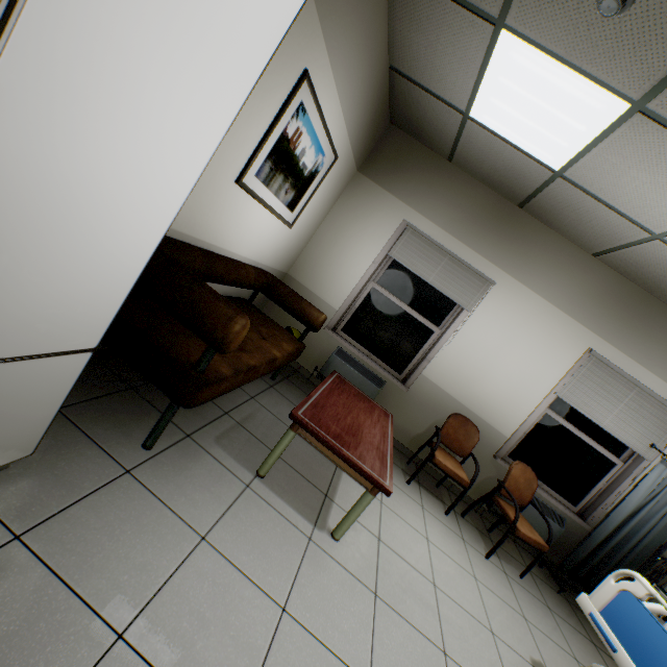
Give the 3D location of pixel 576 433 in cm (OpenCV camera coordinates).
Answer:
(302, 123, 414)

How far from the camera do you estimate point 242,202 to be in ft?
8.68

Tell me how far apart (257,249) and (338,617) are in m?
2.96

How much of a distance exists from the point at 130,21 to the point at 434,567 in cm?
338

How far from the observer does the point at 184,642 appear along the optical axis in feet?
4.00

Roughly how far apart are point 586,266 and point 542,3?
9.58ft

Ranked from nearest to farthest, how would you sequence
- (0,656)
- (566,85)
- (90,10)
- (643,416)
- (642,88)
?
(90,10), (0,656), (642,88), (566,85), (643,416)

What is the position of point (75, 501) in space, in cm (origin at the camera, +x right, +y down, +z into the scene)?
(-108, 70, 139)

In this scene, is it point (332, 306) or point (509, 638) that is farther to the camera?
point (332, 306)

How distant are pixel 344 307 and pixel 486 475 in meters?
2.81

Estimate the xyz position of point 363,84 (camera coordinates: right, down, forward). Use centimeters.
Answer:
(27, -228, 306)

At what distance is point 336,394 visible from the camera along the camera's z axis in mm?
2982

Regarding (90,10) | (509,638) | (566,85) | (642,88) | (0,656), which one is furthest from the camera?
(509,638)

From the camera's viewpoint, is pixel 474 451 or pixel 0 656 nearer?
pixel 0 656

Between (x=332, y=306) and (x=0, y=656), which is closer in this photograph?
(x=0, y=656)

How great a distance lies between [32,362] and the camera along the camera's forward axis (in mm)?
1051

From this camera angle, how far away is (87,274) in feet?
3.33

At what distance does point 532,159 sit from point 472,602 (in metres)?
3.78

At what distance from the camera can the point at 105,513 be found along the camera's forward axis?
56.3 inches

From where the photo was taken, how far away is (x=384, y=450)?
2.54m

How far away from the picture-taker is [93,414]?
6.01 ft

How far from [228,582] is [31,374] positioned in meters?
1.19

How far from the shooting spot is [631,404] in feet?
12.7
